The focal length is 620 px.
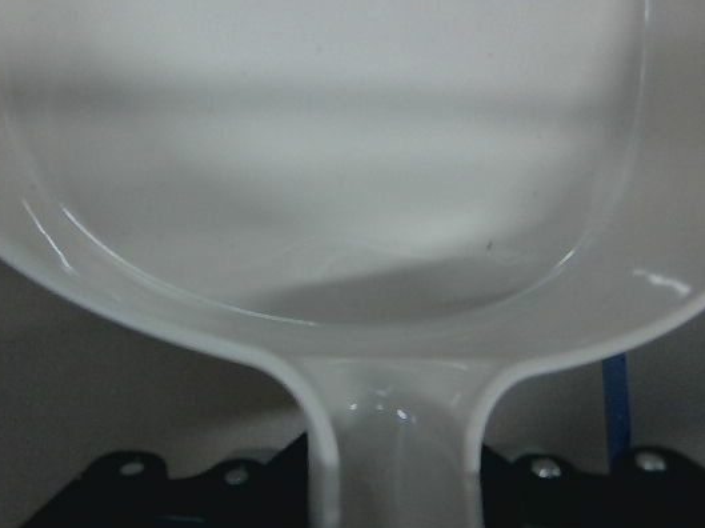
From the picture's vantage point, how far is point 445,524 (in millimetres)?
105

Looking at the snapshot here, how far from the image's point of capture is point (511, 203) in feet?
0.674

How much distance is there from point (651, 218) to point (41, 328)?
7.39 inches

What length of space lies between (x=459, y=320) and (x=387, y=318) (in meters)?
0.022

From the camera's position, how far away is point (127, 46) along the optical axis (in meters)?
0.184

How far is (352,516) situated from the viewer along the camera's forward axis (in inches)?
4.14

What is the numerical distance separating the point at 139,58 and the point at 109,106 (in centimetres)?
1.7

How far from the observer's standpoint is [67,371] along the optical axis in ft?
0.603

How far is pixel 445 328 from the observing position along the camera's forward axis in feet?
0.610

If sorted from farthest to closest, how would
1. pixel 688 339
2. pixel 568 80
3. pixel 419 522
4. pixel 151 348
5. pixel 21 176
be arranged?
pixel 688 339 → pixel 568 80 → pixel 151 348 → pixel 21 176 → pixel 419 522

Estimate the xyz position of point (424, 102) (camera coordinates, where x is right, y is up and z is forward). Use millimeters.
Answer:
(23, 52, 201)

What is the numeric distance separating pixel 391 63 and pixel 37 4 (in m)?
0.106

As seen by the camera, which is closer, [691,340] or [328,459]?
[328,459]

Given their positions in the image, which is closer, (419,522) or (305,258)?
(419,522)

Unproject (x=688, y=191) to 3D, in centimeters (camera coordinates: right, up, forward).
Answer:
(10.2, 2.2, 19.1)

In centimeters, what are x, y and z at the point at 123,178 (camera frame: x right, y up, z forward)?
(-6.7, 2.5, 18.1)

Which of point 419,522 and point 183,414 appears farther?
point 183,414

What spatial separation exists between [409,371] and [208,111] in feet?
0.352

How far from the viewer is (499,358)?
0.476 ft

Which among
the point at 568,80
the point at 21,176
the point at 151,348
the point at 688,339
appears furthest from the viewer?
the point at 688,339

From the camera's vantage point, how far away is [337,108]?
195mm

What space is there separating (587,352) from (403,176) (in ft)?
0.259

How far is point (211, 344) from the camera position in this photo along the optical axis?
0.130 m
